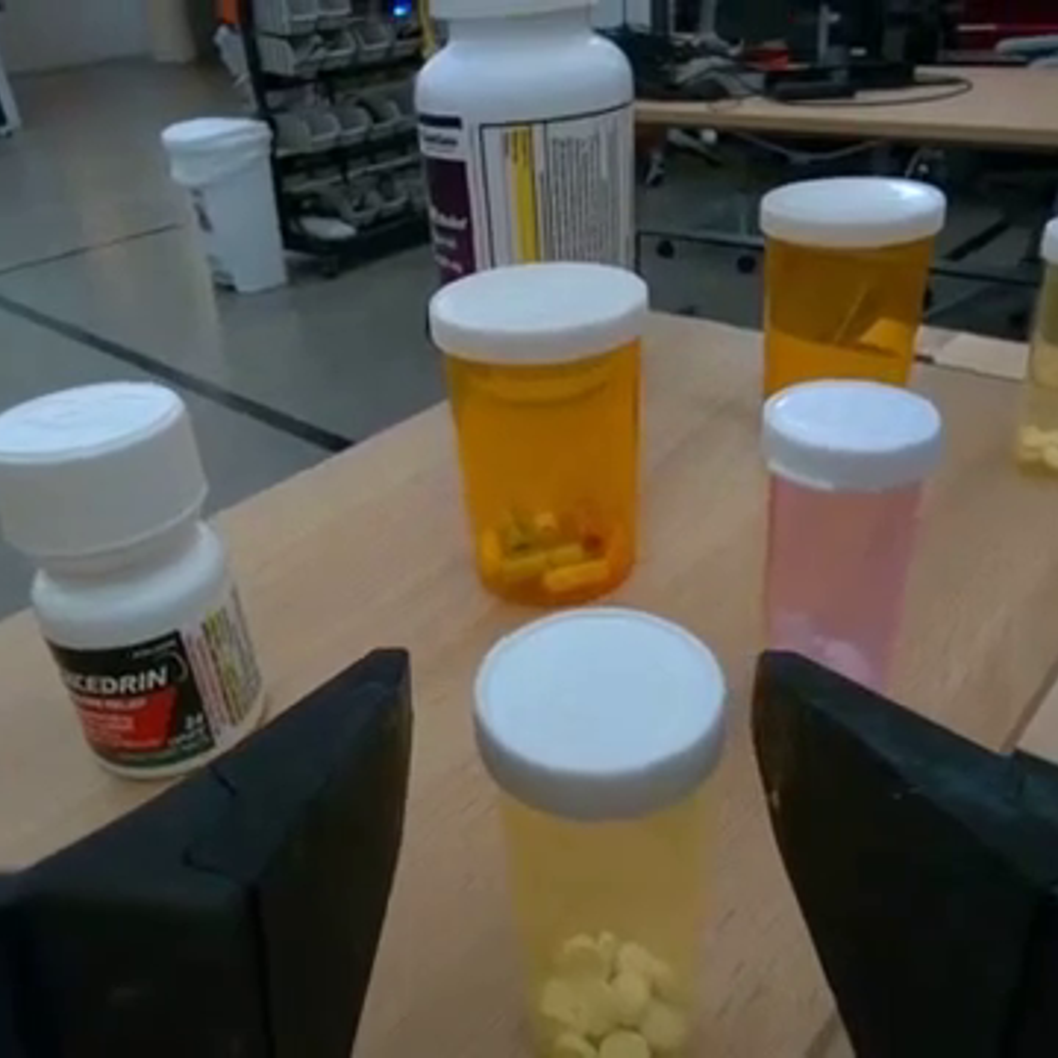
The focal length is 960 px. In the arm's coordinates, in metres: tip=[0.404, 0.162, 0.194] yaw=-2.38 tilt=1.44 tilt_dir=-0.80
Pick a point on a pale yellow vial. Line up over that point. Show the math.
Pale yellow vial: pixel (592, 912)
Where the gripper would land: (598, 703)
Offset right in the picture ≈ -0.002 m
Offset up in the picture ≈ -0.012 m
Picture right, in the arm's axes = (cos(yaw), sin(yaw)) = (cos(-2.38), sin(-2.38)) = (-0.724, -0.690)
Picture up, in the arm's axes = (-sin(yaw), cos(yaw)) = (0.690, -0.724)
Move = offset right × picture right + offset up × picture up = -0.002 × (-0.724, -0.690) + (-0.012) × (0.690, -0.724) = (-0.007, 0.010) m
Goal = tip + move = (0.404, 0.162) + (-0.007, 0.010) = (0.397, 0.172) m
Distance to move = √((-0.007)² + 0.010²) = 0.012 m
Lined up already (within 0.02 m)? 0.012 < 0.02, so yes
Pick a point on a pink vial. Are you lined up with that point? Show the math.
Pink vial: pixel (847, 545)
Where the gripper would land: (598, 703)
Offset right in the picture ≈ 0.043 m
Offset up in the picture ≈ 0.045 m
Picture right, in the arm's axes = (cos(yaw), sin(yaw)) = (cos(-2.38), sin(-2.38)) = (-0.724, -0.690)
Picture up, in the arm's axes = (-sin(yaw), cos(yaw)) = (0.690, -0.724)
Move = offset right × picture right + offset up × picture up = 0.043 × (-0.724, -0.690) + 0.045 × (0.690, -0.724) = (0.000, -0.062) m
Goal = tip + move = (0.404, 0.162) + (0.000, -0.062) = (0.404, 0.100) m
Distance to move = √(0.000² + (-0.062)²) = 0.062 m
Lined up (within 0.02 m)? 0.062 ≥ 0.02, so no
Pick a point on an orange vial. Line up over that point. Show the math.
Orange vial: pixel (542, 427)
Where the gripper would land: (598, 703)
Offset right in the picture ≈ -0.004 m
Offset up in the picture ≈ 0.093 m
Picture right, in the arm's axes = (cos(yaw), sin(yaw)) = (cos(-2.38), sin(-2.38)) = (-0.724, -0.690)
Picture up, in the arm's axes = (-sin(yaw), cos(yaw)) = (0.690, -0.724)
Move = offset right × picture right + offset up × picture up = -0.004 × (-0.724, -0.690) + 0.093 × (0.690, -0.724) = (0.067, -0.065) m
Goal = tip + move = (0.404, 0.162) + (0.067, -0.065) = (0.471, 0.097) m
Distance to move = √(0.067² + (-0.065)²) = 0.093 m
Lined up already (within 0.02 m)? 0.093 ≥ 0.02, so no
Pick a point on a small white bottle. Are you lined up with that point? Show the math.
Small white bottle: pixel (124, 574)
Where the gripper would land: (598, 703)
Offset right in the picture ≈ -0.075 m
Offset up in the picture ≈ 0.048 m
Picture right, in the arm's axes = (cos(yaw), sin(yaw)) = (cos(-2.38), sin(-2.38)) = (-0.724, -0.690)
Picture up, in the arm's axes = (-sin(yaw), cos(yaw)) = (0.690, -0.724)
Move = offset right × picture right + offset up × picture up = -0.075 × (-0.724, -0.690) + 0.048 × (0.690, -0.724) = (0.087, 0.017) m
Goal = tip + move = (0.404, 0.162) + (0.087, 0.017) = (0.491, 0.179) m
Distance to move = √(0.087² + 0.017²) = 0.089 m
Lined up (within 0.02 m)? 0.089 ≥ 0.02, so no
